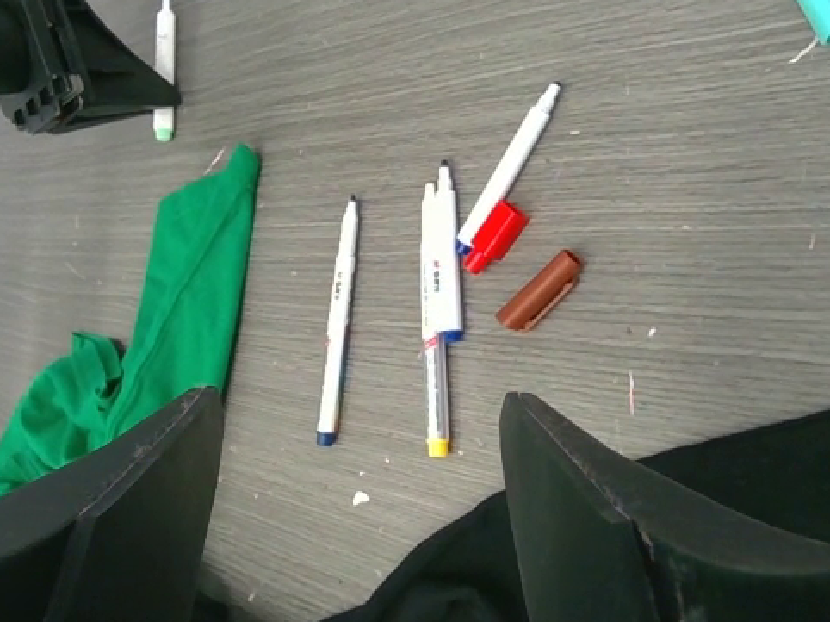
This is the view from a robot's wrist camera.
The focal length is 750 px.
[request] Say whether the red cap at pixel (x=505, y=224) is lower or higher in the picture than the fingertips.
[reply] Higher
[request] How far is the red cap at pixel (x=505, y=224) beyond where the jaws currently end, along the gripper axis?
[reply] 0.153 m
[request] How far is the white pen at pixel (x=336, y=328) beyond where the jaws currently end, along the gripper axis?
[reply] 0.162 m
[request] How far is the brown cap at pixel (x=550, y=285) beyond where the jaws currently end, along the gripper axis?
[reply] 0.123 m
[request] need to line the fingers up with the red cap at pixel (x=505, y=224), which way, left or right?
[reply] Right
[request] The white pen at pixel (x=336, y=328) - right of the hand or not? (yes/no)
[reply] No
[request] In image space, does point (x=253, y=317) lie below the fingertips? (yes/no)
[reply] No
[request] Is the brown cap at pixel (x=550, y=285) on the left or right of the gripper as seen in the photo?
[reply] Right
